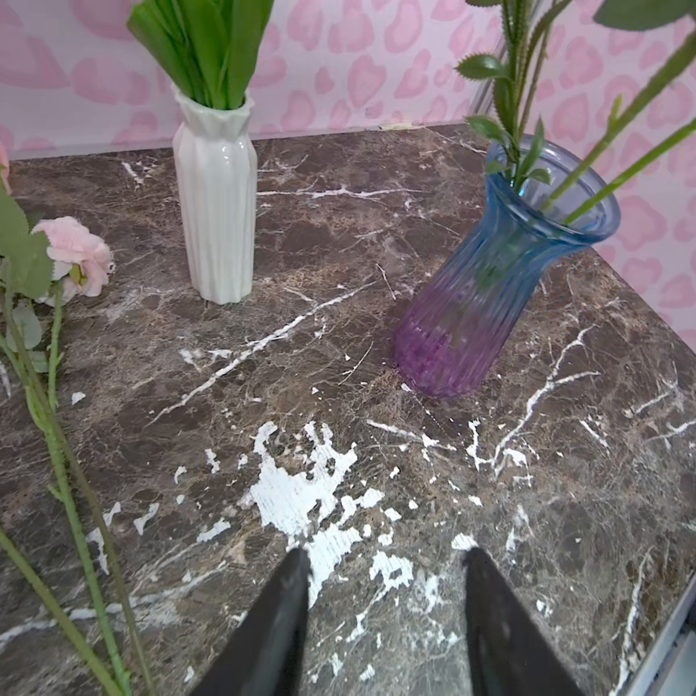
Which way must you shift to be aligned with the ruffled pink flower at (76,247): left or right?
Left.
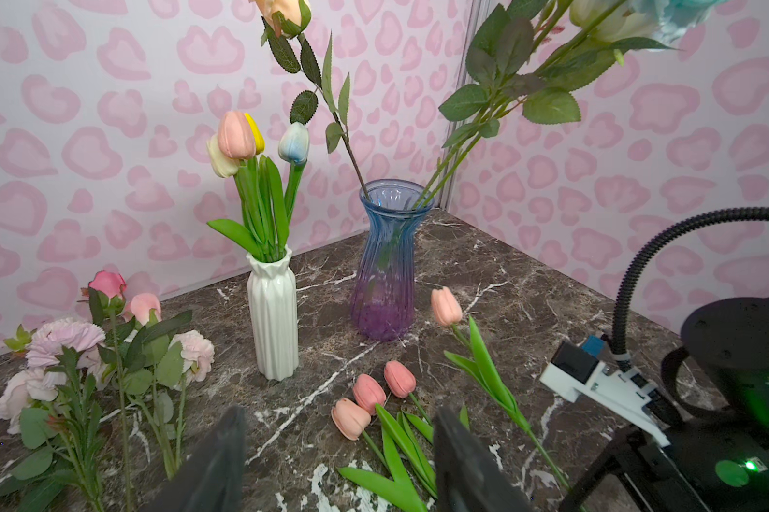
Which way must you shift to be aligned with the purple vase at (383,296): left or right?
Right.
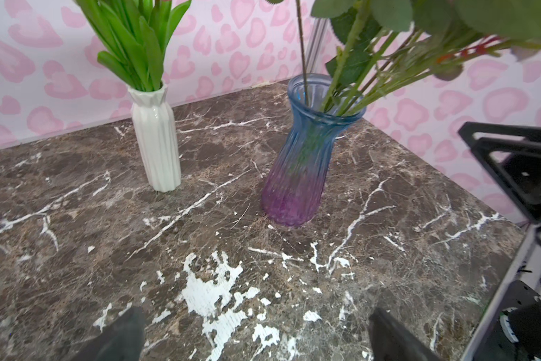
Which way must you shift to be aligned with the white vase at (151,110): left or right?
Left.
